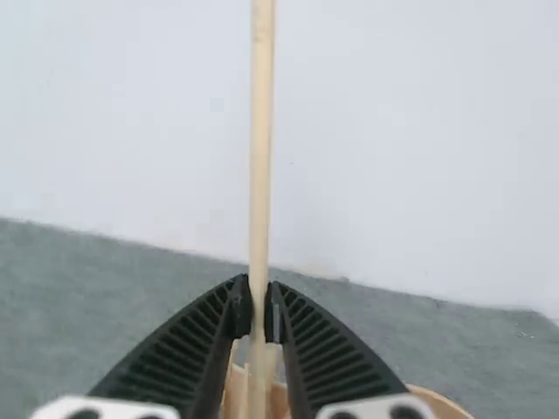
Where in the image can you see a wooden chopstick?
(262, 131)

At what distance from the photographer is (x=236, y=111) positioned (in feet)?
1.329

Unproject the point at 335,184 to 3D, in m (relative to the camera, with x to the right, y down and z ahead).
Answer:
(0.056, -0.029, 0.448)

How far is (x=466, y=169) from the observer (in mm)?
436

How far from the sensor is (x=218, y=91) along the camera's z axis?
1.294 ft

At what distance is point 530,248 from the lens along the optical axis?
1.618 ft

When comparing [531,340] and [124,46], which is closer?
[124,46]

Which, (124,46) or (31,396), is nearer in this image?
(31,396)

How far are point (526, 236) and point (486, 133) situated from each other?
0.158 m

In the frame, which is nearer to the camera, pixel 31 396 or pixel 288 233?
pixel 31 396

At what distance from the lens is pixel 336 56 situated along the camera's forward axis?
37.3 centimetres

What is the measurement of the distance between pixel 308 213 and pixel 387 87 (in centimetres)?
16.4

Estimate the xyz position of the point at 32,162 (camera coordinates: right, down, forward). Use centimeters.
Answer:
(-27.9, -5.2, 43.4)

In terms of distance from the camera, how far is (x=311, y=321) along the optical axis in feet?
0.354

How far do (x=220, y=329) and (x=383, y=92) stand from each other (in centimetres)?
34.4

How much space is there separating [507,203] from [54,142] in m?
0.509

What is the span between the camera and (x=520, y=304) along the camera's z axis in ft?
1.727

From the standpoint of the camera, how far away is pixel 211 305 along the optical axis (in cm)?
11.5
